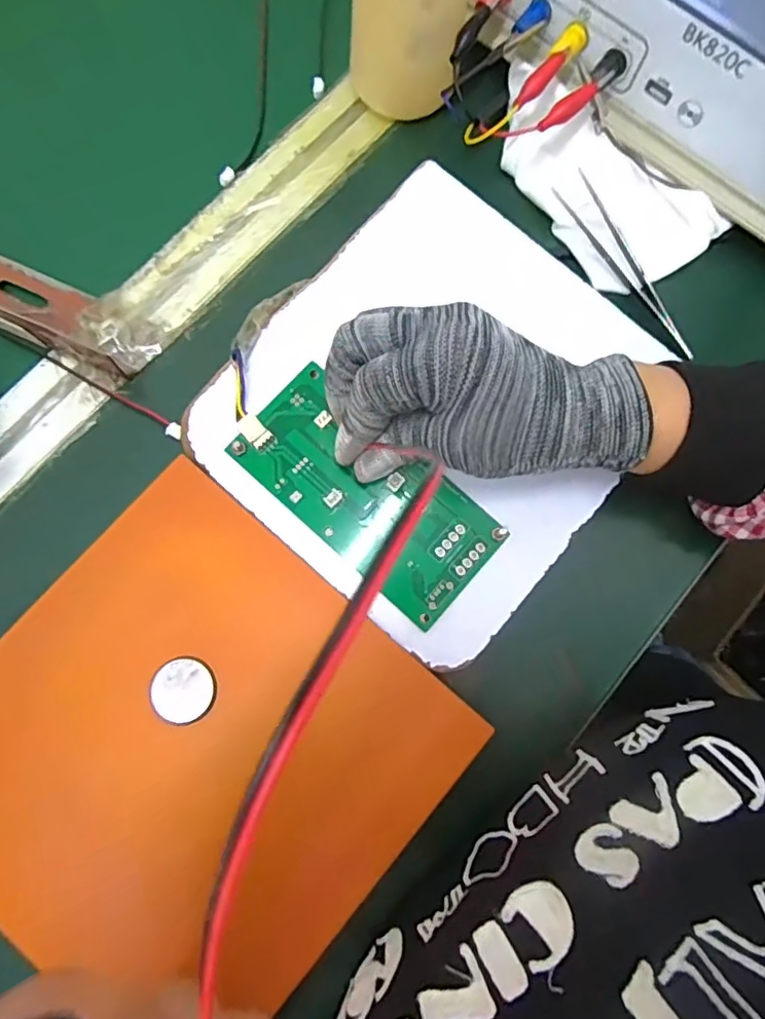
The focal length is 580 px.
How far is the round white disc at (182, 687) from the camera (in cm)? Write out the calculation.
Opposite edges: (182, 657), (182, 726)
Real span ≈ 3.2 cm
Apparent span = 726 - 657 = 69 px
Depth = focal length · real span / apparent span = 580 · 3.2 / 69 = 26.9 cm
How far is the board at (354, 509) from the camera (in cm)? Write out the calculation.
Opposite edges: (269, 402), (469, 583)
Real span ≈ 13.4 cm
Apparent span = √((469 - 269)² + (583 - 402)²) = 270 px
Depth = focal length · real span / apparent span = 580 · 13.4 / 270 = 28.8 cm
